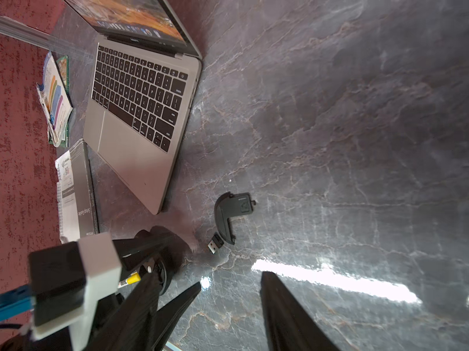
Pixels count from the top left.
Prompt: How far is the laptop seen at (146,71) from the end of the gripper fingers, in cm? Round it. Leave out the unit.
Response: 30

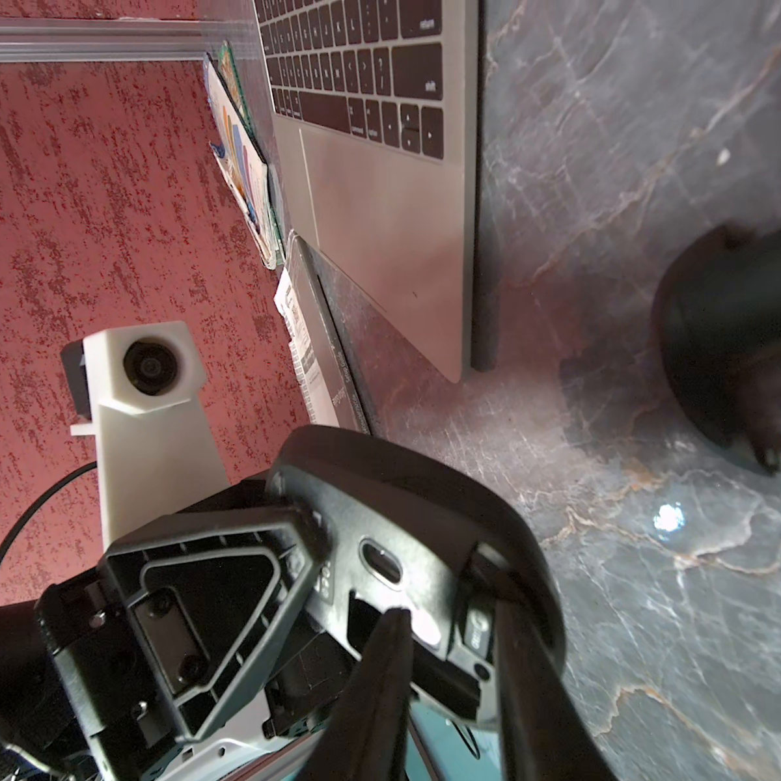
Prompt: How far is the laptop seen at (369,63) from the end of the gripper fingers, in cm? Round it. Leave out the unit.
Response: 22

